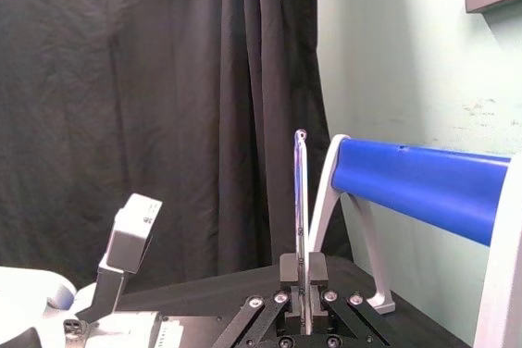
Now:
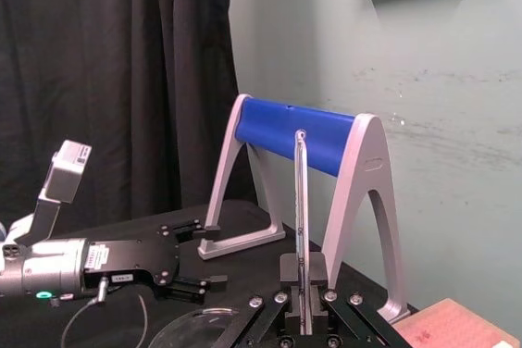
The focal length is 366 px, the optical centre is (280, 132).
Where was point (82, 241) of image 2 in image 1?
[154, 314]
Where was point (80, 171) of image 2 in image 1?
[144, 234]
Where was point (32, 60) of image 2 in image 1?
[132, 111]
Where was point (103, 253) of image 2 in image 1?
[176, 332]
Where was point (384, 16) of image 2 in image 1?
[505, 36]
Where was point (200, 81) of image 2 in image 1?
[288, 124]
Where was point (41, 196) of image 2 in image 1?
[101, 264]
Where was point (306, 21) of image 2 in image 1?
[403, 53]
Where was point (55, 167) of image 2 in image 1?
[115, 230]
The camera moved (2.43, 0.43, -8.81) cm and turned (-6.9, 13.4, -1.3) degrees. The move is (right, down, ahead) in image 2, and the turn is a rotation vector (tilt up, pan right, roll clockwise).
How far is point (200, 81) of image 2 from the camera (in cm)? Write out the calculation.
Same point in image 1: (288, 124)
Lens distortion: small
With the camera's turn undone = (288, 124) rotated by (6.9, -13.4, 1.3) degrees = (201, 78)
Disparity in y = 78 - 81 = -3 px, too small to triangulate
Estimated depth ~ 100.5 cm
